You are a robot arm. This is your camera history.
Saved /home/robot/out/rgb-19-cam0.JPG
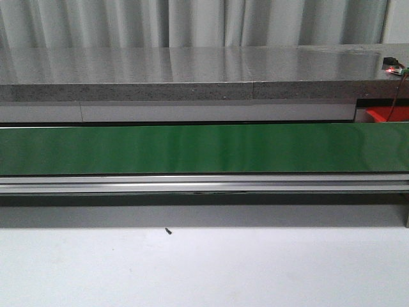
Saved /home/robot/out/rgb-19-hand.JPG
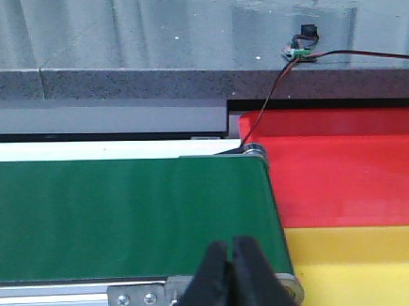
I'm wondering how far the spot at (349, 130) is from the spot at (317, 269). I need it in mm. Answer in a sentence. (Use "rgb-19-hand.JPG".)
The direct distance between the spot at (317, 269) and the spot at (349, 130) works out to 266 mm.
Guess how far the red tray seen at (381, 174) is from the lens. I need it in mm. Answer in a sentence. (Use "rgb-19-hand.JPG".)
The range from the camera to the red tray seen at (381, 174) is 512 mm.
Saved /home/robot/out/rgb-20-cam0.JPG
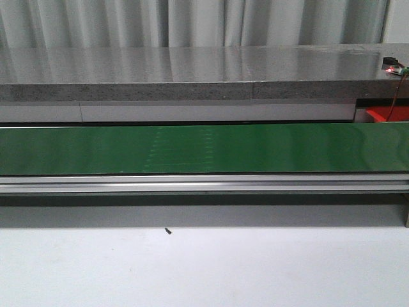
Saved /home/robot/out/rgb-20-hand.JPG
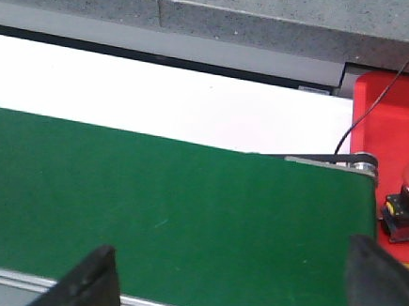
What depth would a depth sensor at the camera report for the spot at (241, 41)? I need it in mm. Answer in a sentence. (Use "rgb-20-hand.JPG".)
The photo places the spot at (241, 41) at a depth of 530 mm.
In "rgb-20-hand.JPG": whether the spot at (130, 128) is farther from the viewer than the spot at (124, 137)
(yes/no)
yes
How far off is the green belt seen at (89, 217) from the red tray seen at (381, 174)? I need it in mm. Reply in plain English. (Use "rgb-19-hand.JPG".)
Straight-line distance, the red tray seen at (381, 174) to the green belt seen at (89, 217): 333 mm.
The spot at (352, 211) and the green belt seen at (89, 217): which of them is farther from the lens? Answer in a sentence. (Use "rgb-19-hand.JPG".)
Seen from the camera, of the spot at (352, 211) and the green belt seen at (89, 217) the further one is the spot at (352, 211).
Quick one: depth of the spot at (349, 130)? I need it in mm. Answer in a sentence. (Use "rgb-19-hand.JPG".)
Measured from the camera, the spot at (349, 130) is 589 mm away.
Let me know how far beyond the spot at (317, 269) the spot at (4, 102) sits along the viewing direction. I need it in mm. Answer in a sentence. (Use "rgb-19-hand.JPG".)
The offset in depth of the spot at (4, 102) relative to the spot at (317, 269) is 207 mm.
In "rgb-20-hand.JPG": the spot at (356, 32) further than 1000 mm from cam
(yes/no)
no
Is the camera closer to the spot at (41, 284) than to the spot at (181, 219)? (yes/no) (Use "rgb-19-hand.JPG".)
yes
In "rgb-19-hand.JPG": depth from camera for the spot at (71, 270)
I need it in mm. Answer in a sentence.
The z-distance from the camera to the spot at (71, 270) is 282 mm.
